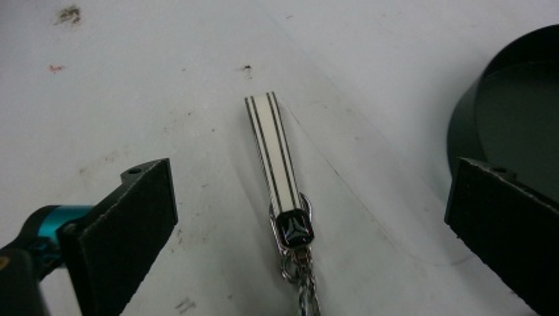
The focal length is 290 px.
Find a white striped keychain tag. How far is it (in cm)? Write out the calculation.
Pixel: (290, 204)
Endpoints: (270, 208), (308, 200)
Span in the image = √((308 − 270)² + (208 − 200)²) = 39 px
Actual span ≈ 2.0 cm
Distance = focal length × actual span / span in the image = 290 × 2.0 / 39 = 14.9 cm
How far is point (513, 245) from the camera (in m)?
0.071
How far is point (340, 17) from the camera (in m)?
0.208
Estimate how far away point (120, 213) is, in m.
0.066
